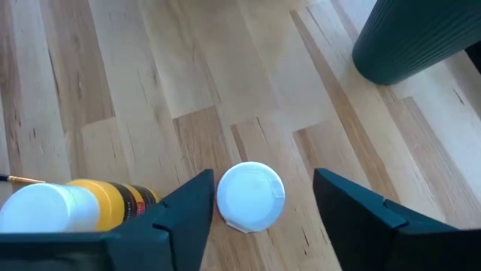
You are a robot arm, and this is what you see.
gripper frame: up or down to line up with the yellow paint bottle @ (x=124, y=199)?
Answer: down
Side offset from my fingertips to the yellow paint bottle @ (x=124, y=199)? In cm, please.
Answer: 7.6 cm left
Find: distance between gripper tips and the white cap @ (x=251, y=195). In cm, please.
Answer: 1.7 cm
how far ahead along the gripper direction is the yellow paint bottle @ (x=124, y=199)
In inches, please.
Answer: 0.6 in
